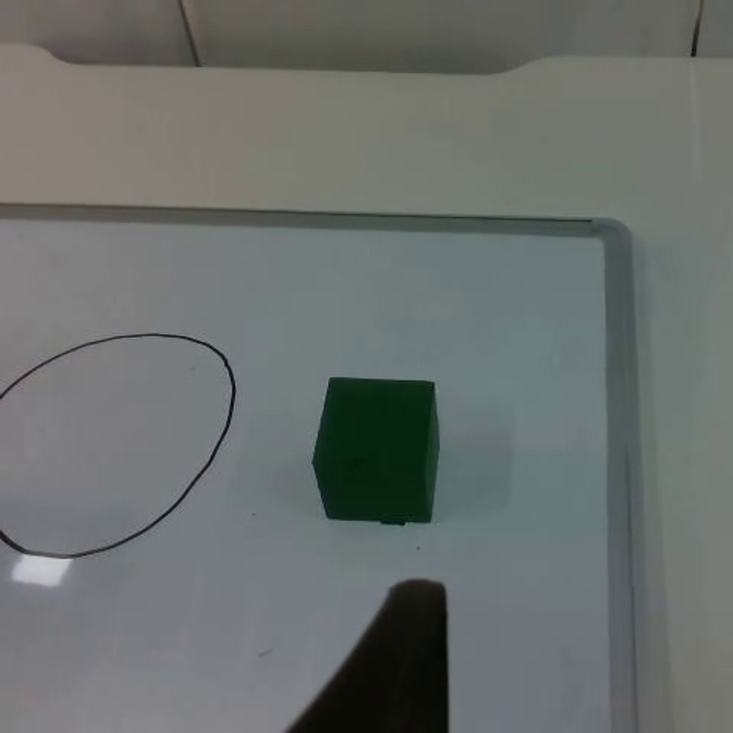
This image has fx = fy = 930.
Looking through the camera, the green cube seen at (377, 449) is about 40 centimeters away.
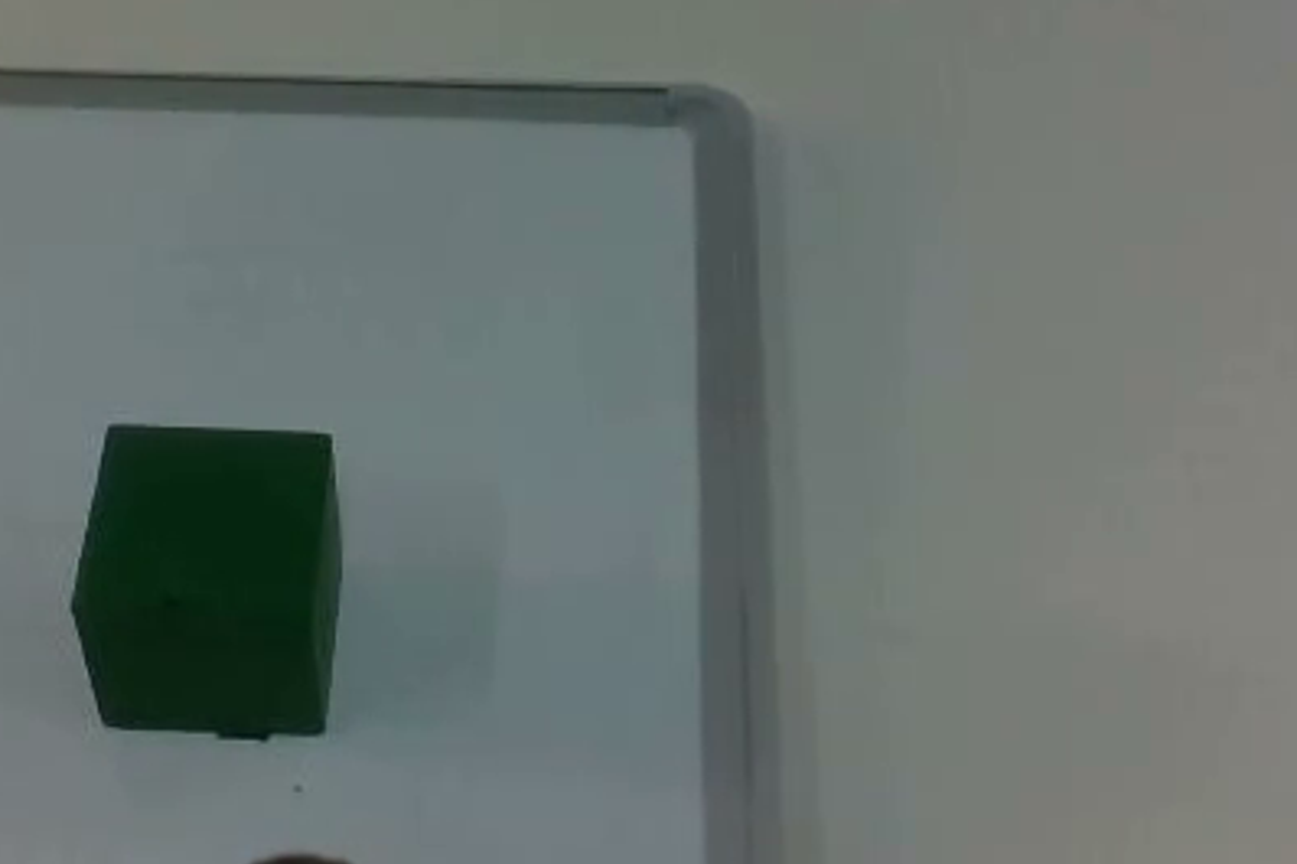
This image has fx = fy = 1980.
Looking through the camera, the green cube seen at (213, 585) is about 40 centimeters away.
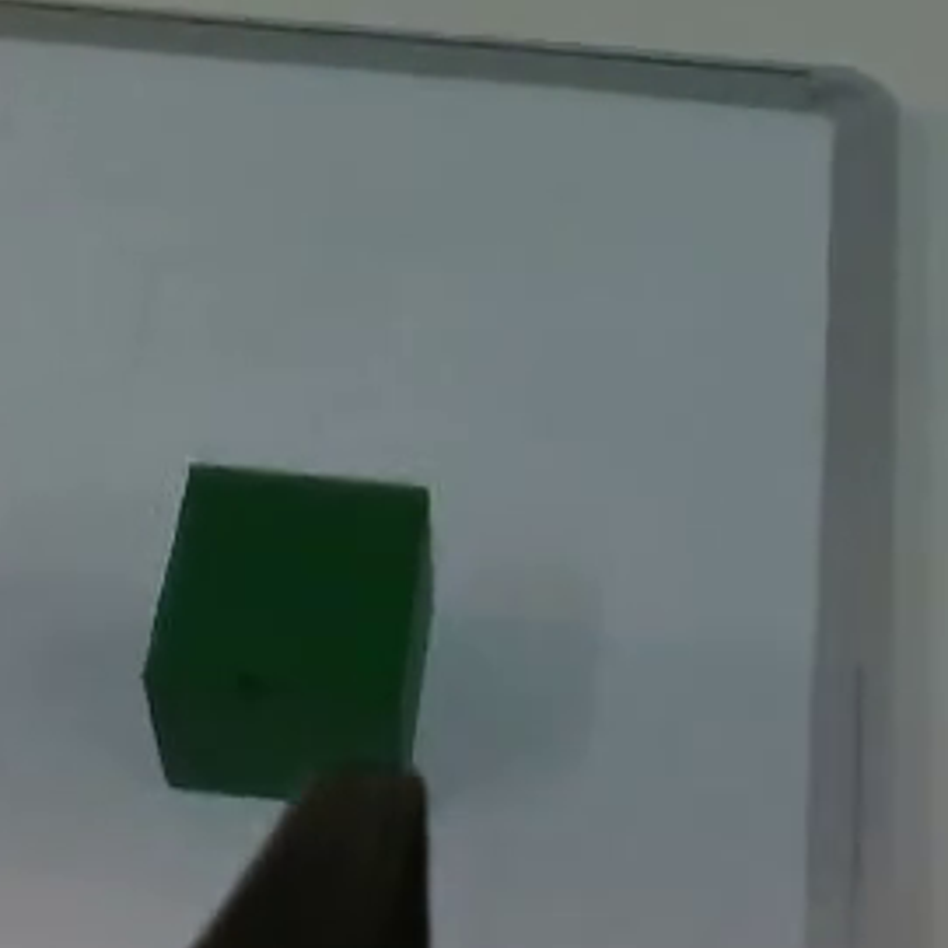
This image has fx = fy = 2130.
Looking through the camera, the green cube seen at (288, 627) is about 41 centimeters away.
